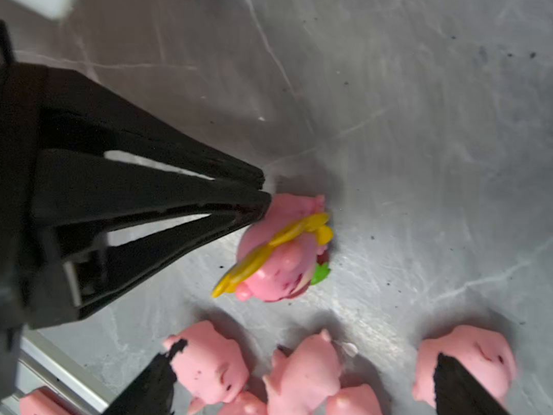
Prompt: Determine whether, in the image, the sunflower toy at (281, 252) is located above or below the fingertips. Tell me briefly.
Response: The sunflower toy at (281, 252) appears above the fingertips in the image.

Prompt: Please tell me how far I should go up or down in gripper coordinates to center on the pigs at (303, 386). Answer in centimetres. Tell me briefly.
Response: It's 7.5 centimetres down.

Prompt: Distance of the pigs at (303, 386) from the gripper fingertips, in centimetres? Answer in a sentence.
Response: The gap between the jaw tips and the pigs at (303, 386) is about 8.9 centimetres.

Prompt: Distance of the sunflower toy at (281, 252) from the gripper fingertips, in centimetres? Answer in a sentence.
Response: The gap between the jaw tips and the sunflower toy at (281, 252) is about 6.2 centimetres.

